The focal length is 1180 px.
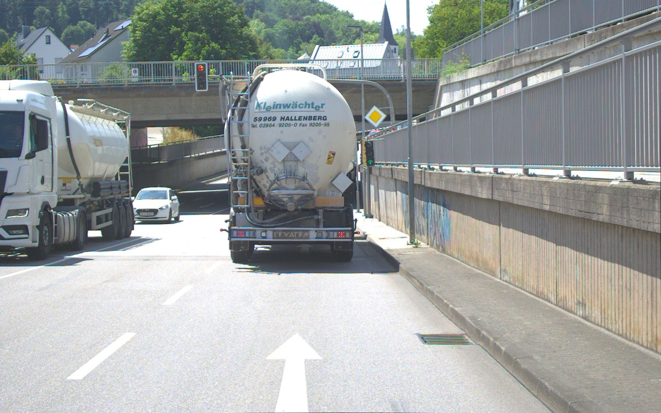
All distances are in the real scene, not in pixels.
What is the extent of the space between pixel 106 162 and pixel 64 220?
553 cm

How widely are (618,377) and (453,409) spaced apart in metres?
1.35

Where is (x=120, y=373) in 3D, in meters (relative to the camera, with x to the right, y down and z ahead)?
(-1.71, 1.41, 9.74)

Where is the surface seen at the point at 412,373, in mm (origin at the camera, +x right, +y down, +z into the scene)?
(692, 1401, 9684)

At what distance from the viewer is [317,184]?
2167 cm

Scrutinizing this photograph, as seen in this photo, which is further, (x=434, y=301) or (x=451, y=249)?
(x=451, y=249)

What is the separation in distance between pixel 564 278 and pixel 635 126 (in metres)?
3.20

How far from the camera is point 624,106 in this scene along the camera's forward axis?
10715 millimetres

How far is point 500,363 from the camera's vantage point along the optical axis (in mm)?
10181

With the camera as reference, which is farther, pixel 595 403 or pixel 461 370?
pixel 461 370

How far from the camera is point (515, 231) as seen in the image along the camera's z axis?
53.4 ft

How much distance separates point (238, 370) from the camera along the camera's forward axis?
32.6 feet

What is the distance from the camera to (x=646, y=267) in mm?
9840

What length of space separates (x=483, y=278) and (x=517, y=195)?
2.36m

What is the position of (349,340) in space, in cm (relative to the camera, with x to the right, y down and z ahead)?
(21, 137, 1178)

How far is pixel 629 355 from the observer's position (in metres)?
9.57

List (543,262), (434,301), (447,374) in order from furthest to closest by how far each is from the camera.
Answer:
(434,301), (543,262), (447,374)

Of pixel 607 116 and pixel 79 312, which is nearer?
pixel 607 116

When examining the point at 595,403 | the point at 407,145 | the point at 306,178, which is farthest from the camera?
the point at 407,145

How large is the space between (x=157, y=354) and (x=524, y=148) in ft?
22.7

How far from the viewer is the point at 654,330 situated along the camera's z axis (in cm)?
954

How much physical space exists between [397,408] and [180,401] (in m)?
1.55

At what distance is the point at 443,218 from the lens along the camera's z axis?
25.7 m
